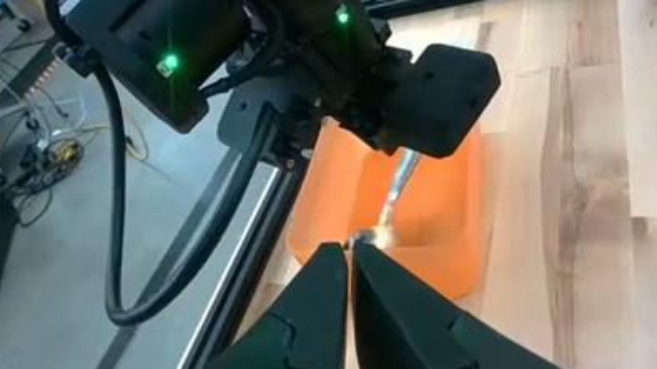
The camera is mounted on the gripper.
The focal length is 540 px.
Q1. The surface at column 180, row 59 or the surface at column 137, row 226: which one is nearer the camera?
a) the surface at column 180, row 59
b) the surface at column 137, row 226
A1. a) the surface at column 180, row 59

Q2. In terms of distance to the camera, which is greater: the surface at column 541, row 67 or the surface at column 187, row 42?
a) the surface at column 187, row 42
b) the surface at column 541, row 67
A2. b) the surface at column 541, row 67

Q3. What's the z-distance of the surface at column 170, row 319 from the camera?
a) 1678 millimeters
b) 2889 millimeters
A3. a) 1678 millimeters

Q4. Who's closer to the camera, the surface at column 113, row 19 or the surface at column 413, row 15?
a) the surface at column 413, row 15
b) the surface at column 113, row 19
A4. b) the surface at column 113, row 19

Q5. need distance the surface at column 187, row 42 to the surface at column 170, row 319
a) 1109 millimeters
b) 1588 millimeters
A5. b) 1588 millimeters

